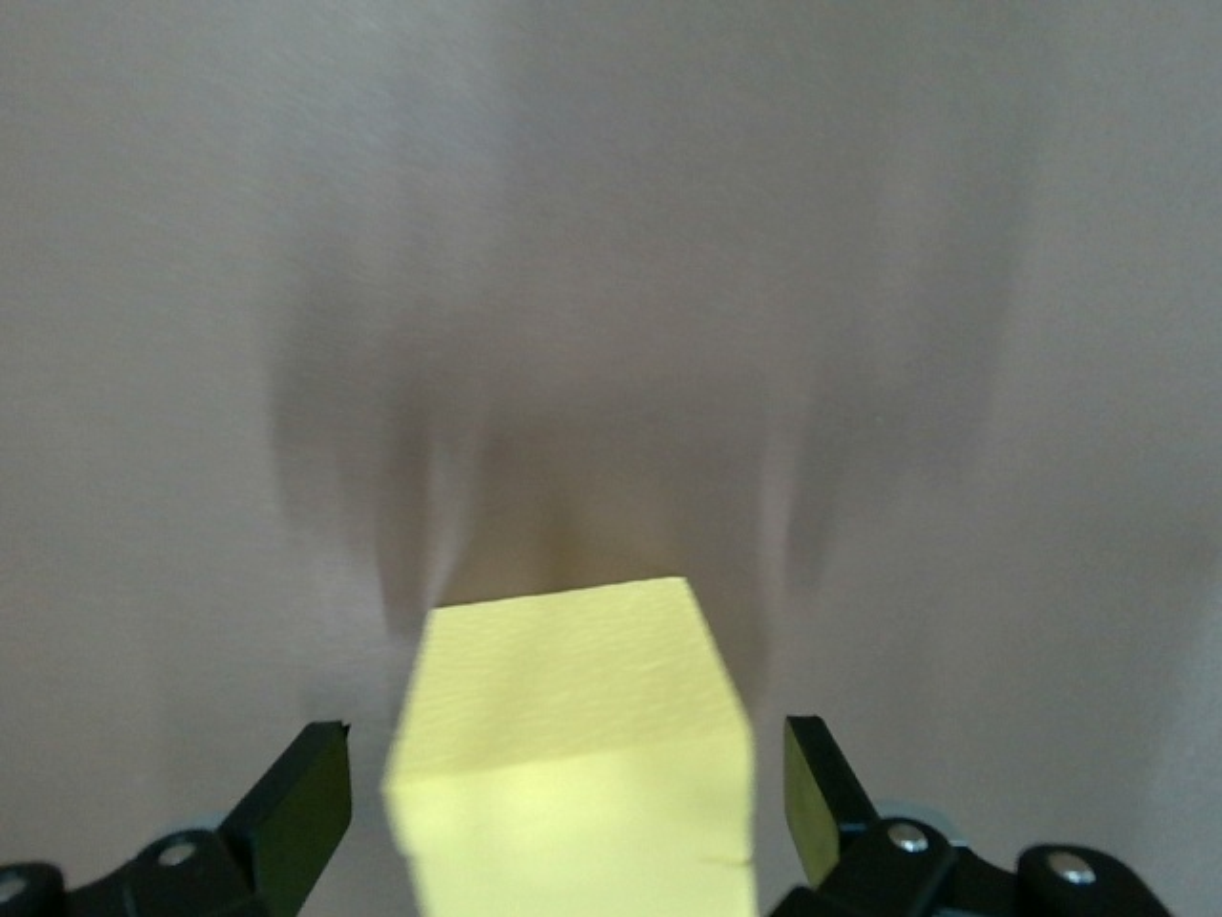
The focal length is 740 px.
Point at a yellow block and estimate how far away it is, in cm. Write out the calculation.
Position in the image: (569, 768)
Opposite edges: (391, 752), (748, 747)
Apparent size = sqrt((748 - 391)^2 + (752 - 747)^2) = 357 px
True size ≈ 5.7 cm
Distance from the camera = focal length * true size / apparent size = 740 * 5.7 / 357 = 11.8 cm
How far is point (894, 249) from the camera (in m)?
0.160
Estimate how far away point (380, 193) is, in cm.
14.8
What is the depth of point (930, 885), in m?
0.094
